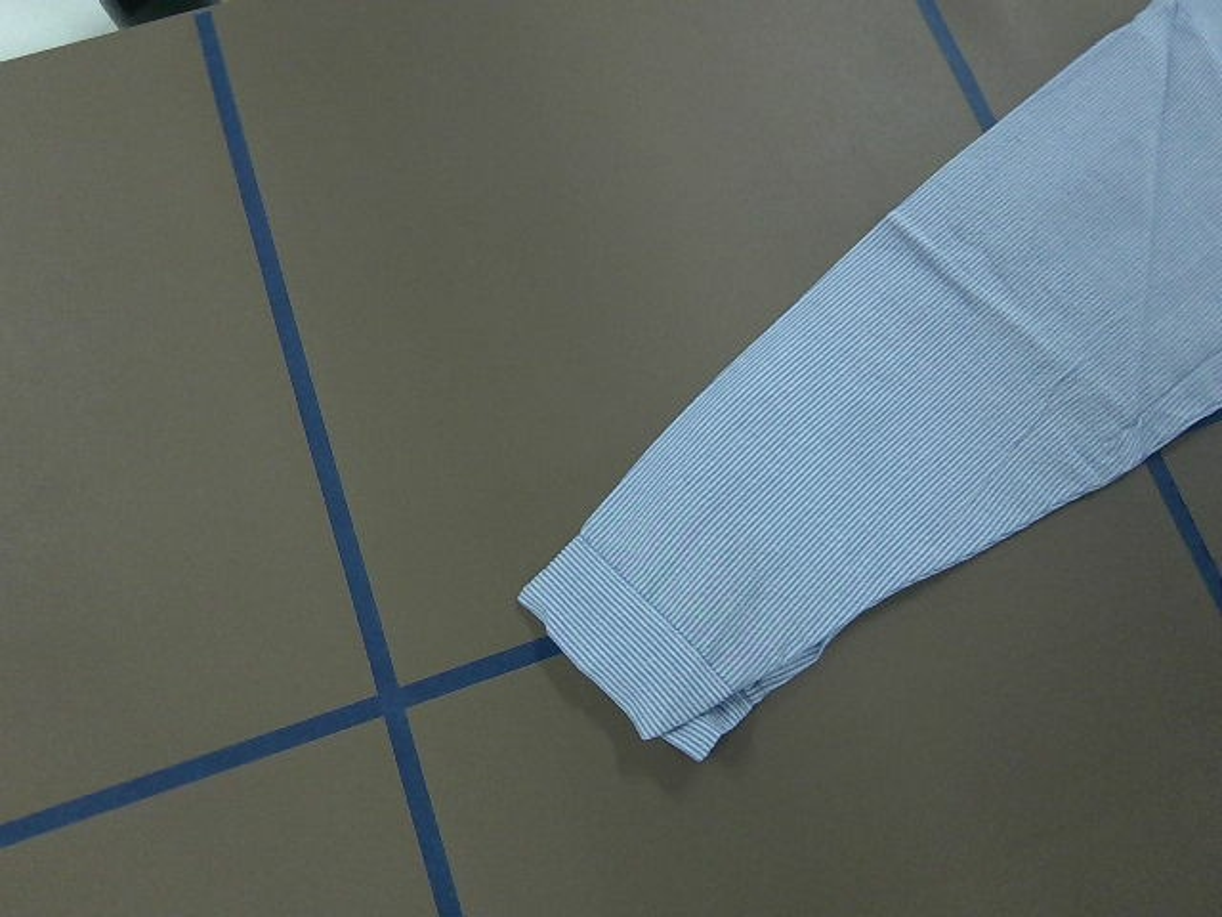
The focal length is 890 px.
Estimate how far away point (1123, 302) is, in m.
0.474
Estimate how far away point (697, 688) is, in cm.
41.5
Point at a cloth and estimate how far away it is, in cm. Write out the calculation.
Pixel: (1016, 335)
Edge pixels: (839, 262), (1041, 514)
Size in pixels = √((1041 − 839)² + (514 − 262)²) = 323 px
Real size ≈ 16.5 cm
Distance from the camera = focal length × real size / size in pixels = 890 × 16.5 / 323 = 45.5 cm
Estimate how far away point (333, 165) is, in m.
0.480
